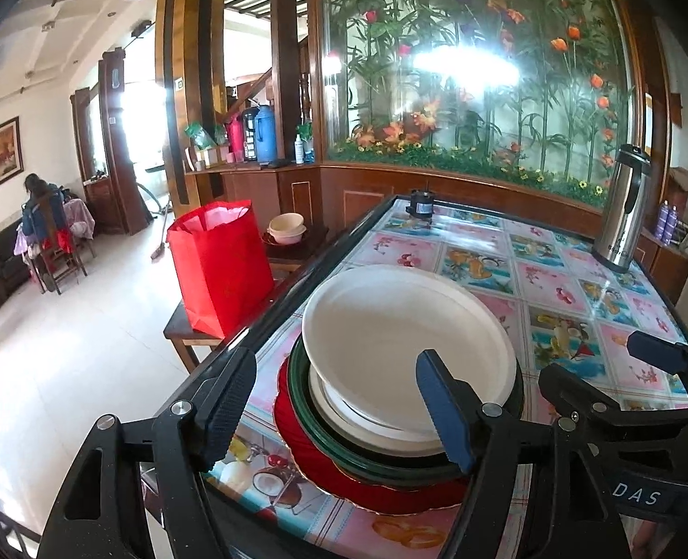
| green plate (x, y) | (302, 398) |
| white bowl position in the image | (402, 338) |
